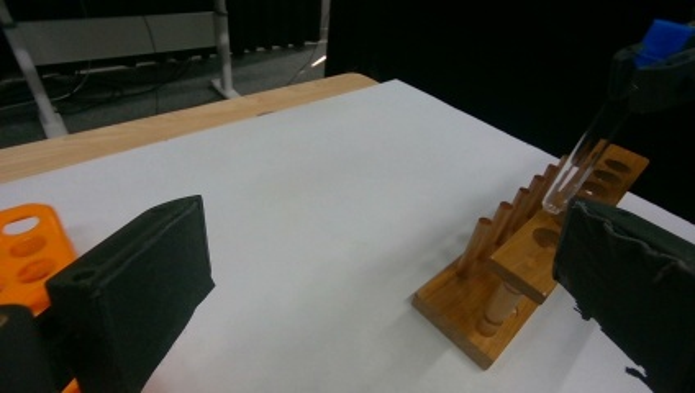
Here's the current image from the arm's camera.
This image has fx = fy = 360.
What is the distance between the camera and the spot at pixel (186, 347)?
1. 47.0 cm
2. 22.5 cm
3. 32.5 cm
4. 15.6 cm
2
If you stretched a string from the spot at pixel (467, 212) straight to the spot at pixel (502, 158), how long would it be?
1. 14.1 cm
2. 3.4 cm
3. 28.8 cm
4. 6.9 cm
1
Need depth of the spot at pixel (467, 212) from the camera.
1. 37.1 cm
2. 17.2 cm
1
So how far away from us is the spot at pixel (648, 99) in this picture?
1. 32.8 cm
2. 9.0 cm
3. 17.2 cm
3
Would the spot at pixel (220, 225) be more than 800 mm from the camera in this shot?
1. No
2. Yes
1
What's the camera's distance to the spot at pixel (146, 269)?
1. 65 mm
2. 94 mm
1
